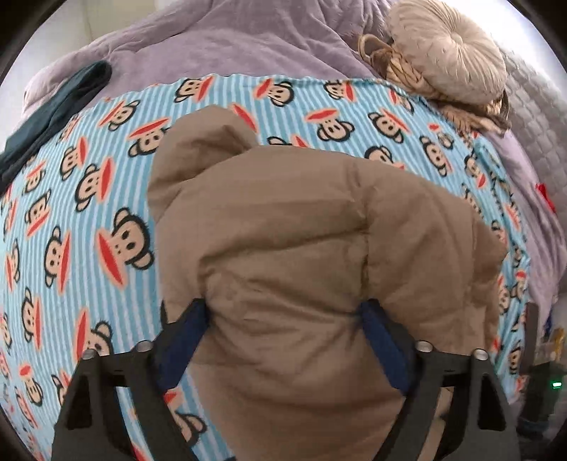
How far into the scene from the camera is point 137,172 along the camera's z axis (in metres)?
0.218

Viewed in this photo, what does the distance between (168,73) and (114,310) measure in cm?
47.8

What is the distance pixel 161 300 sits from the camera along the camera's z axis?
0.176 meters

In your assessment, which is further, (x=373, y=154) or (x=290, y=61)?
(x=290, y=61)

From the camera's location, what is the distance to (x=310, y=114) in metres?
0.313

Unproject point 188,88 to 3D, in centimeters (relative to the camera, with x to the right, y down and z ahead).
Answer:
(-17.4, -27.6, 29.5)

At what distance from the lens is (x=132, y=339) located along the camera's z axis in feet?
0.510

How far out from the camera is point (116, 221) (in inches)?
7.56

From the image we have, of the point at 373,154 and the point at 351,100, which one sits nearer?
the point at 373,154

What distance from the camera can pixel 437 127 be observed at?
36.1 centimetres

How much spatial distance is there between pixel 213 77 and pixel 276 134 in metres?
0.212

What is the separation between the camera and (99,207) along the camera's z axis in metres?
0.192

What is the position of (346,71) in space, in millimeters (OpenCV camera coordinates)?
(147, -401, 385)

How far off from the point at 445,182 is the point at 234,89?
1.361 ft

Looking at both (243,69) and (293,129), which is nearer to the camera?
(293,129)

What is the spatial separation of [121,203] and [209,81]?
10.98 inches

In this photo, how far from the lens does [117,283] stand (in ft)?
0.562
